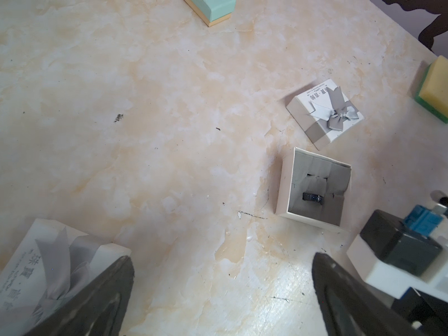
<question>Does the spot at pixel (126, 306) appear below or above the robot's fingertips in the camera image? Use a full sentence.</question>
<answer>The spot at pixel (126, 306) appears below the robot's fingertips in the camera image.</answer>
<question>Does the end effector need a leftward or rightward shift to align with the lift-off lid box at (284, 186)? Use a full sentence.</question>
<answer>The lift-off lid box at (284, 186) is positioned to the gripper's right.</answer>
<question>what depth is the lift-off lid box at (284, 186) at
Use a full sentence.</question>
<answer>Along the camera's viewing axis, the lift-off lid box at (284, 186) is 0.221 metres out.</answer>
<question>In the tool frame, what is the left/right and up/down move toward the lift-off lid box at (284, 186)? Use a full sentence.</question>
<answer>The gripper should go 0.074 metres to the right and 0.037 metres down.</answer>
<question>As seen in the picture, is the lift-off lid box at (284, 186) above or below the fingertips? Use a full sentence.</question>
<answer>In the picture, the lift-off lid box at (284, 186) is above the fingertips.</answer>
